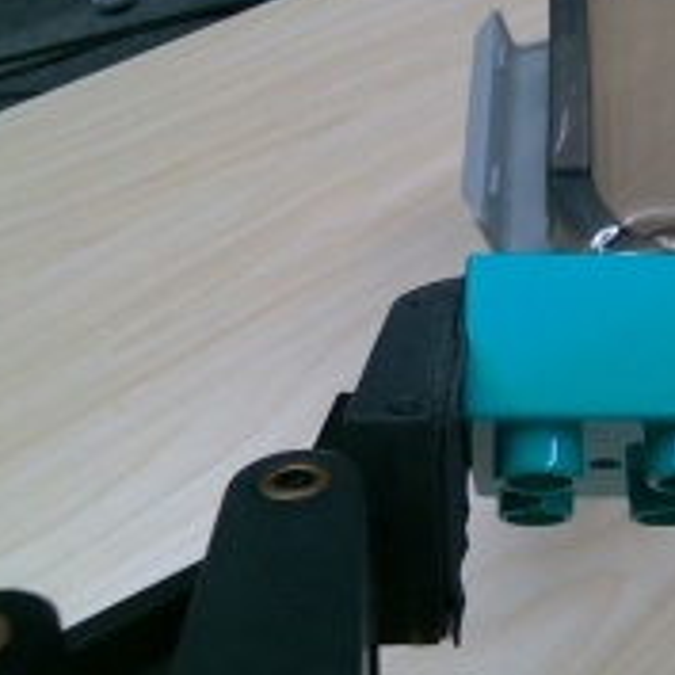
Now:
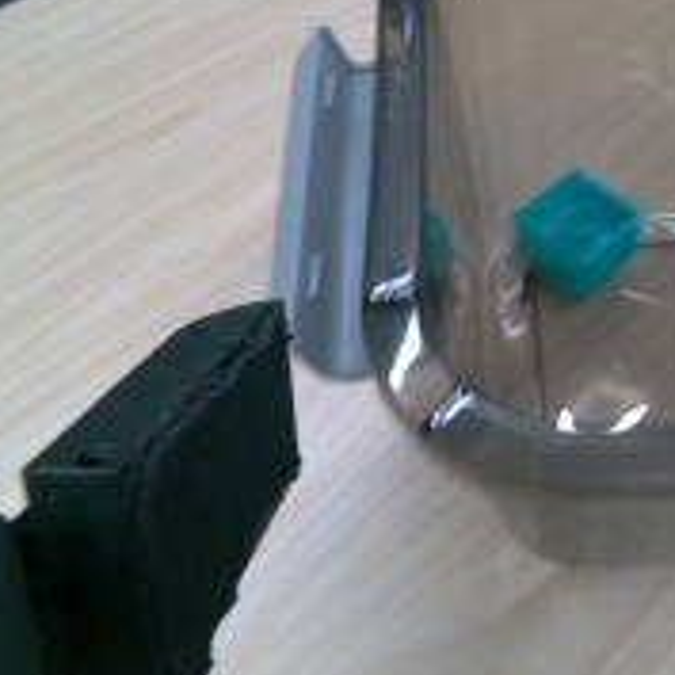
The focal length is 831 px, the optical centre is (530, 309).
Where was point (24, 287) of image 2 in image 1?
[207, 246]
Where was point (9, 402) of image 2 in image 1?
[193, 333]
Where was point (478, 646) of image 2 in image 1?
[591, 546]
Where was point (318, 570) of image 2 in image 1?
hidden
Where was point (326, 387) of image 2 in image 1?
hidden
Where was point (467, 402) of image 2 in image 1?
[632, 241]
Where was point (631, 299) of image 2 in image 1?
out of view
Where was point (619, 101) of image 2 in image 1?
out of view
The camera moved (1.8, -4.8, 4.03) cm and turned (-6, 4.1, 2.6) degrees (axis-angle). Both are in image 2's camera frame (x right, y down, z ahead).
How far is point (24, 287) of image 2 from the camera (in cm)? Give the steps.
Match in image 1: (207, 246)
Lens distortion: small
Without the rotation = (207, 246) rotated by (6, -4.1, -2.6) degrees = (127, 171)
Disparity in y = 171 - 287 = -116 px
Pixels from centre = 171 - 309 = -138 px
Depth = (focal length * move down - pixels from centre * move ahead) / disparity = (831 * (-4.8) - (-138) * 4.03) / (-116) = (-3988.8 - (-556.14)) / (-116) = -3432.66 / (-116) = 29.6 cm
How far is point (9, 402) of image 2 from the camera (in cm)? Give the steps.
Match in image 1: (193, 333)
Lens distortion: small
Without the rotation = (193, 333) rotated by (6, -4.1, -2.6) degrees = (120, 262)
Disparity in y = 262 - 402 = -140 px
Pixels from centre = 262 - 309 = -47 px
Depth = (focal length * move down - pixels from centre * move ahead) / disparity = (831 * (-4.8) - (-47) * 4.03) / (-140) = (-3988.8 - (-189.41)) / (-140) = -3799.39 / (-140) = 27.1 cm
